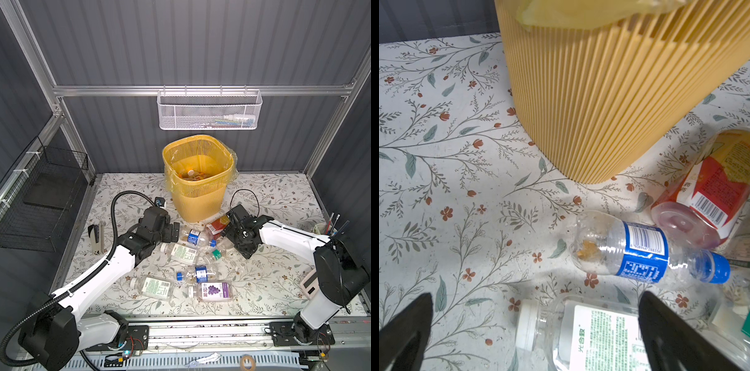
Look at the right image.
Operator: is the gripper right of the blue-label bottle seen at (635, 253)
(Y/N)
Robot: N
Operator: How far ahead of your fingertips is the green-white bottle seen at (600, 334), counting only the way the gripper faces? Roughly is fine.
Robot: roughly 2 inches
Operator: alignment move for the green-white bottle seen at (600, 334)? Roughly is fine.
Robot: 2 inches right, 4 inches down
